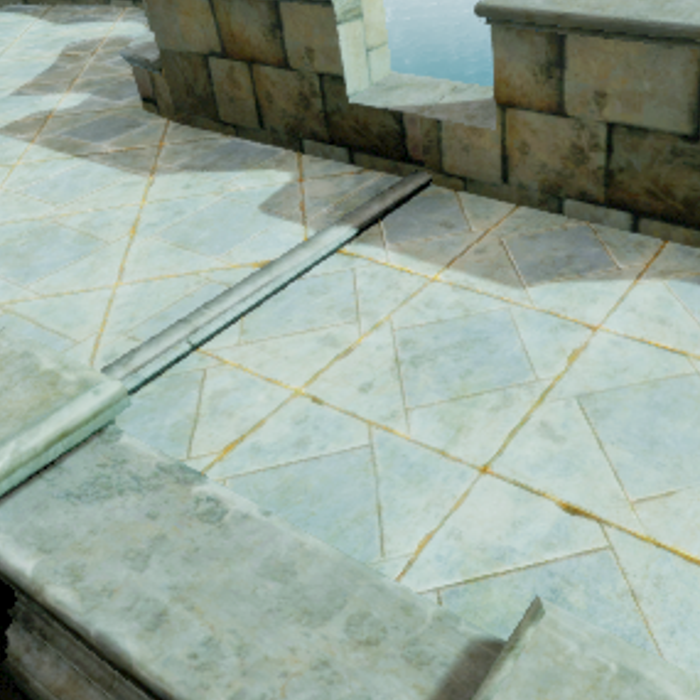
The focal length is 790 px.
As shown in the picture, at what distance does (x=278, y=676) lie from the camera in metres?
2.88

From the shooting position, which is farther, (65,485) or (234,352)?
(234,352)

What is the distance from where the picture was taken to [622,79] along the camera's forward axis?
4493mm

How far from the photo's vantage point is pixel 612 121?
15.4ft

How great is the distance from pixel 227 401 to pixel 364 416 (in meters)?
0.76

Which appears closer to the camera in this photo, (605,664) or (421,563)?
(605,664)

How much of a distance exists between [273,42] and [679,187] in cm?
355

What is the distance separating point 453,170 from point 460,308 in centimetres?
162

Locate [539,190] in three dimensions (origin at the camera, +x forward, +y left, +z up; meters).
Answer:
(5.40, -1.36, 1.15)

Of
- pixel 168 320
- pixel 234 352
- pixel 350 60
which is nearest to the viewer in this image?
pixel 234 352

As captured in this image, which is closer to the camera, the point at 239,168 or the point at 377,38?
the point at 377,38

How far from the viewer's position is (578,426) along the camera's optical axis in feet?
12.3

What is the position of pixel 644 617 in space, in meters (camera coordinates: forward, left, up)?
(2.93, -1.10, -0.98)

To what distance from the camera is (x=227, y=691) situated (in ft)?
9.46

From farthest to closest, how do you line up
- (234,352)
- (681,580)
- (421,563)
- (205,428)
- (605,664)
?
(234,352) → (205,428) → (421,563) → (681,580) → (605,664)

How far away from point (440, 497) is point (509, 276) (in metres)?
1.81

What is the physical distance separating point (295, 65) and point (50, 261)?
7.76 feet

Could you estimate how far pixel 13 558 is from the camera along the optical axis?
11.6 ft

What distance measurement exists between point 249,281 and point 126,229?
4.98 ft

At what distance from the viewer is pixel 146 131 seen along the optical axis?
781 centimetres

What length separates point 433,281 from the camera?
4957mm

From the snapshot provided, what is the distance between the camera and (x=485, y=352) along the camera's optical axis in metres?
4.31

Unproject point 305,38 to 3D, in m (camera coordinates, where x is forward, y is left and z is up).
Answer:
(6.11, 0.34, 2.48)
